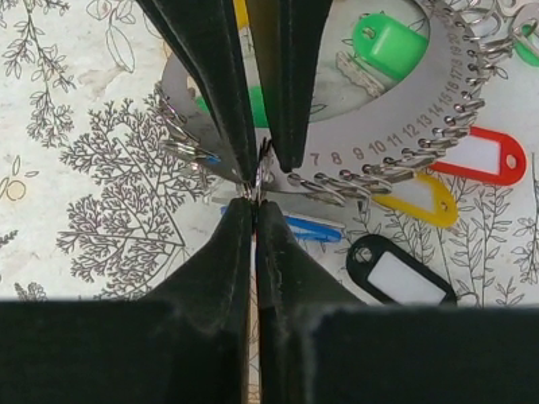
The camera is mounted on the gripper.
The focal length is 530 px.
1. Between the green key at pixel (386, 42) and the image centre, which has the larger pixel x-coordinate, the object or the centre?
(A) the object
(B) the centre
(A) the object
2. A caption banner slides in from one edge of the photo. From which edge, bottom or top, must it come to cover the yellow key at pixel (422, 197) before the green key at pixel (386, 42)?
(A) top
(B) bottom
(B) bottom
